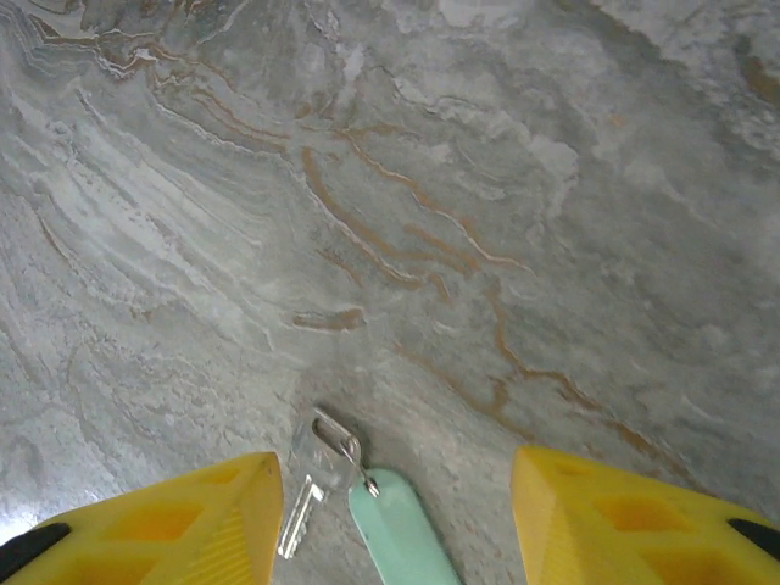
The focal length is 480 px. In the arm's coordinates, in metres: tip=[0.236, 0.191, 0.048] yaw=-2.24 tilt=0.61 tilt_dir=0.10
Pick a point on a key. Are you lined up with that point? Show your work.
Key: at (326, 450)
Going straight down, the gripper lands at: (452, 426)
Gap right in the image ≈ -0.039 m
Gap up in the image ≈ -0.010 m
Image right, in the arm's axes = (cos(yaw), sin(yaw)) = (cos(-2.24), sin(-2.24)) = (-0.620, -0.784)
Image up, in the arm's axes = (-sin(yaw), cos(yaw)) = (0.784, -0.620)
Move = gap right · image right + gap up · image up = -0.039 · (-0.620, -0.784) + (-0.010) · (0.784, -0.620) = (0.016, 0.037) m
New position = tip + move = (0.236, 0.191) + (0.016, 0.037) = (0.252, 0.228) m
Distance to move = √(0.016² + 0.037²) = 0.040 m
Lined up (within 0.02 m)? 0.040 ≥ 0.02, so no
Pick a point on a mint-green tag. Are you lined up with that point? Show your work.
Mint-green tag: at (396, 530)
Going straight down, the gripper lands at: (452, 426)
Gap right in the image ≈ -0.016 m
Gap up in the image ≈ -0.031 m
Image right, in the arm's axes = (cos(yaw), sin(yaw)) = (cos(-2.24), sin(-2.24)) = (-0.620, -0.784)
Image up, in the arm's axes = (-sin(yaw), cos(yaw)) = (0.784, -0.620)
Move = gap right · image right + gap up · image up = -0.016 · (-0.620, -0.784) + (-0.031) · (0.784, -0.620) = (-0.014, 0.032) m
New position = tip + move = (0.236, 0.191) + (-0.014, 0.032) = (0.222, 0.223) m
Distance to move = √((-0.014)² + 0.032²) = 0.035 m
Lined up (within 0.02 m)? 0.035 ≥ 0.02, so no
